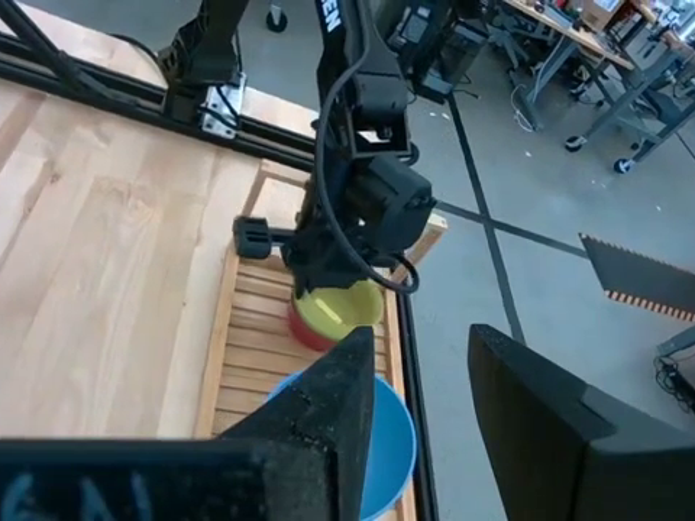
The range from the camera to the spot at pixel (652,322) is 2.609 meters.
In the real scene, the spot at pixel (385,265) and the spot at pixel (665,277) are separated by 3.237 meters, point to point.
Of the spot at pixel (219,392) and the spot at pixel (388,204), the more distant from the viewpoint is the spot at pixel (219,392).
In the real scene, the spot at pixel (424,458) and the spot at pixel (388,204) are separated by 0.344 meters, point to point.
Between the spot at pixel (385,265) and the spot at pixel (539,497), the one that comes first in depth is the spot at pixel (539,497).
In the comparison between the spot at pixel (424,458) and the spot at pixel (665,277), the closer to the camera is the spot at pixel (424,458).
Measured in 3D, the distance from the spot at pixel (219,392) to the spot at pixel (539,497) is 0.511 meters.
